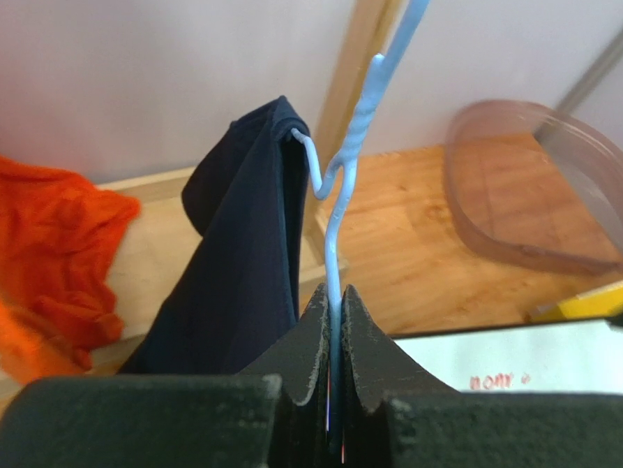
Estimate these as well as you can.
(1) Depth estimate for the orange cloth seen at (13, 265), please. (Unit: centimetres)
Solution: 57.8 centimetres
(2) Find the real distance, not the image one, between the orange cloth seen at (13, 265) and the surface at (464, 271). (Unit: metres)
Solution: 0.667 metres
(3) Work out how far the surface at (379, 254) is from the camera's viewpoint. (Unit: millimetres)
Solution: 761 millimetres
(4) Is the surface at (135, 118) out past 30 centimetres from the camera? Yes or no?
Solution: Yes
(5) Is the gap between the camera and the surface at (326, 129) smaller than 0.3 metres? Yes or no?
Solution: No
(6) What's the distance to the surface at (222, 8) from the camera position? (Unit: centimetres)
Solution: 52.1 centimetres
